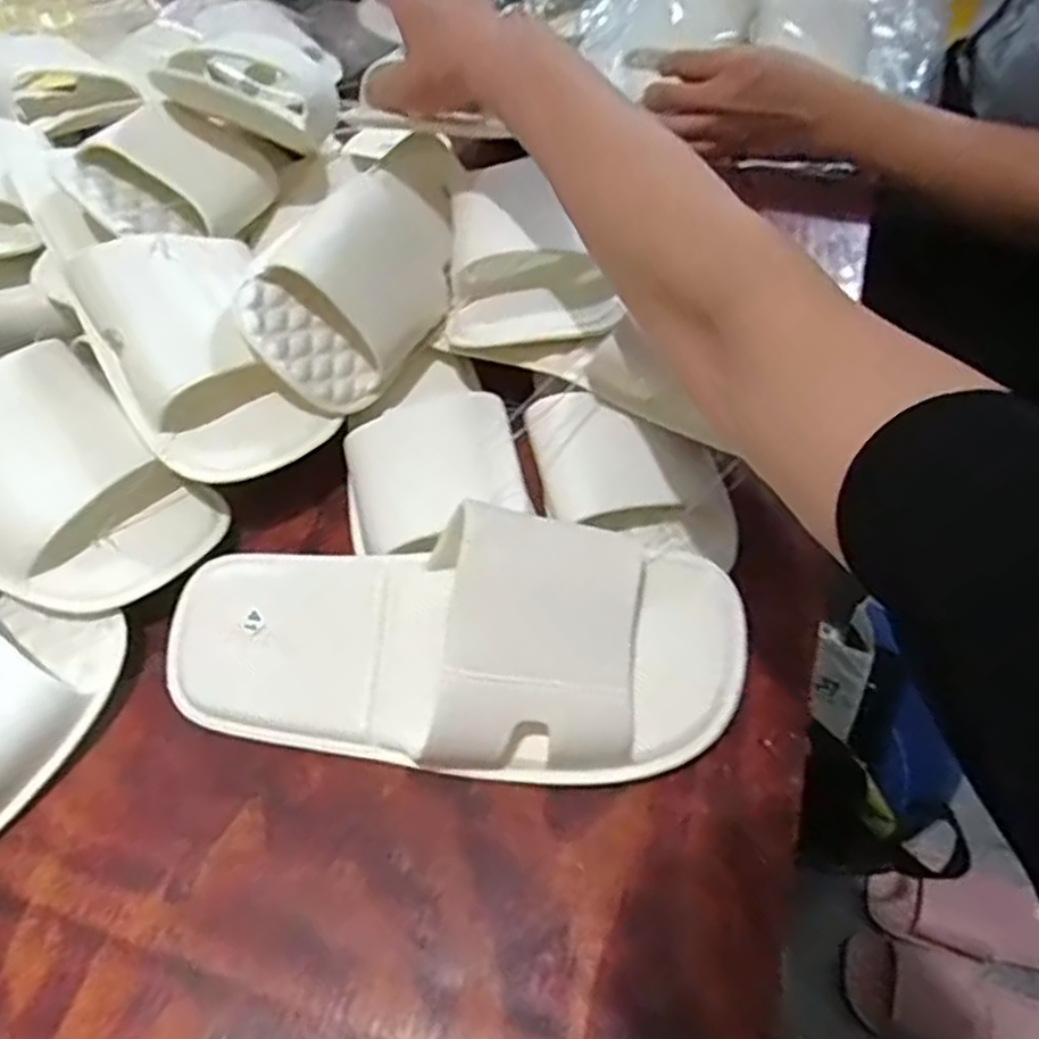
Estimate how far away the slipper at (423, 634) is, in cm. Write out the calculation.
Edge pixels: (182, 589), (743, 687)
Physical size parallel to the image plane ≈ 26.1 cm
Apparent size = √((743 − 182)² + (687 − 589)²) = 569 px
Focal length ≈ 810 px
Depth = focal length × physical size / apparent size = 810 × 26.1 / 569 = 37.2 cm
